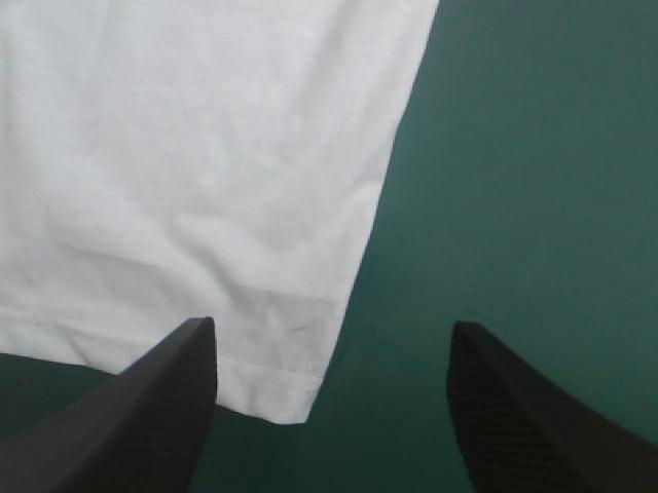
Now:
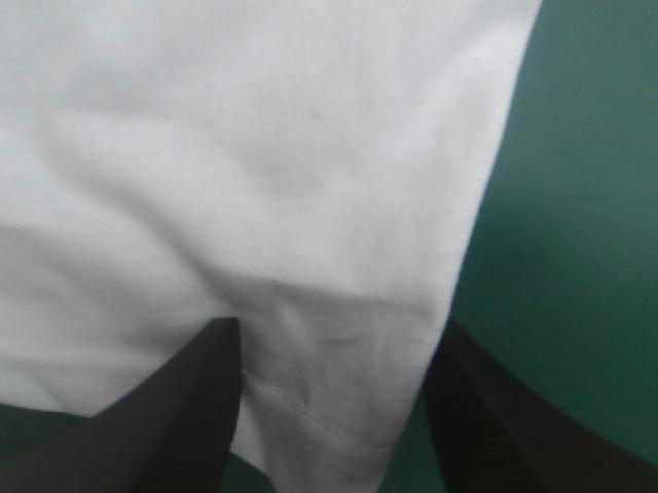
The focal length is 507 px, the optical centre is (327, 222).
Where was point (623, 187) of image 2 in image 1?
[440, 252]
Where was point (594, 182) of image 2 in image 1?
[427, 250]
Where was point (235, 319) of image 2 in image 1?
on the gripper
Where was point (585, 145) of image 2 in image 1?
[421, 233]
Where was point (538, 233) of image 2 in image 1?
[405, 274]
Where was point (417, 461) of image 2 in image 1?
[352, 411]
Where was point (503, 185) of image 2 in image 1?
[387, 250]
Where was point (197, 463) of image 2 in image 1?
on the gripper
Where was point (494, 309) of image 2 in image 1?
[387, 314]
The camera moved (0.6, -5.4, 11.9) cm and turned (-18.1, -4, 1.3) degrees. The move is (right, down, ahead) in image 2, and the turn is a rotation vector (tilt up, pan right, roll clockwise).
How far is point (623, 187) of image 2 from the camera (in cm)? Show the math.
Same point in image 1: (440, 252)
Lens distortion: small
With the camera's turn undone = (440, 252) rotated by (18.1, 4, -1.3) degrees = (481, 85)
Parallax in x = 481 − 623 = -142 px
Pixels from centre = 481 − 327 = 154 px
Depth = (focal length × move right − pixels from centre × move ahead) / parallax = (507 × 0.6 − 154 × 11.9) / (-142) = (304.2 − 1832.6) / (-142) = -1528.4 / (-142) = 10.8 cm
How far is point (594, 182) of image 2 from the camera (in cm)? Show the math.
Same point in image 1: (427, 250)
Lens distortion: small
With the camera's turn undone = (427, 250) rotated by (18.1, 4, -1.3) degrees = (468, 83)
Parallax in x = 468 − 594 = -126 px
Pixels from centre = 468 − 327 = 141 px
Depth = (focal length × move right − pixels from centre × move ahead) / parallax = (507 × 0.6 − 141 × 11.9) / (-126) = (304.2 − 1677.9) / (-126) = -1373.7 / (-126) = 10.9 cm
